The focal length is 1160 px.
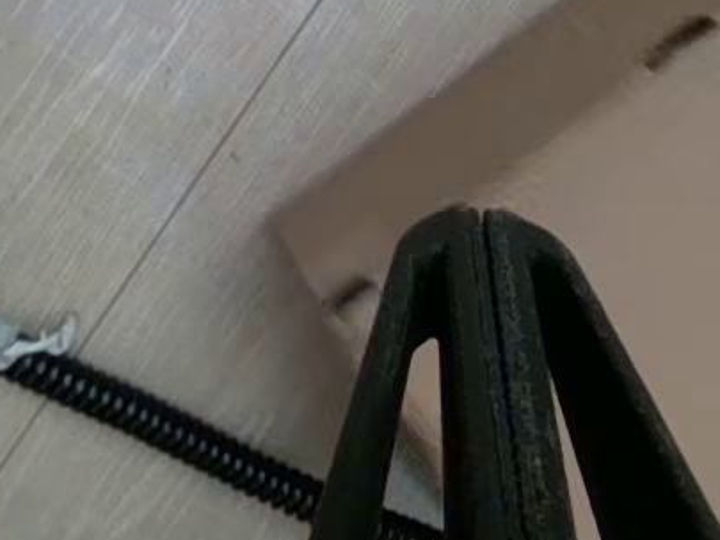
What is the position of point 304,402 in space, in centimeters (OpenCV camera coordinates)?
(-2.7, 6.2, 54.3)

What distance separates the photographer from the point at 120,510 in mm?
537

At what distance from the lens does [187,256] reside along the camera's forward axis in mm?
511

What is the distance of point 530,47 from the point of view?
0.490 metres

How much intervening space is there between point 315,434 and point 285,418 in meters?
0.017

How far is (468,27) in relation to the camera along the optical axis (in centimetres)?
50.6

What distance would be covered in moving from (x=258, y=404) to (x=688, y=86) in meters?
0.245

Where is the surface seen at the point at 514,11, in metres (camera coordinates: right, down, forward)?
(0.067, -0.113, 0.508)

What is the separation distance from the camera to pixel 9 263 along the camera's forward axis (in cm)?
49.4

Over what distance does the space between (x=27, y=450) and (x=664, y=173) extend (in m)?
0.316

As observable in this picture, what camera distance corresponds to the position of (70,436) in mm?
521

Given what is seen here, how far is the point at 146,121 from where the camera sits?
0.489 m

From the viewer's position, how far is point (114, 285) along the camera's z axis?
50.7 centimetres

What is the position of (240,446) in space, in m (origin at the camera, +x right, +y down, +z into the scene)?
(-0.056, 0.083, 0.540)

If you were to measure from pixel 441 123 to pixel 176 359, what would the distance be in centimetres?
16.0

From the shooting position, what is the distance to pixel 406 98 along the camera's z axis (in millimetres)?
511
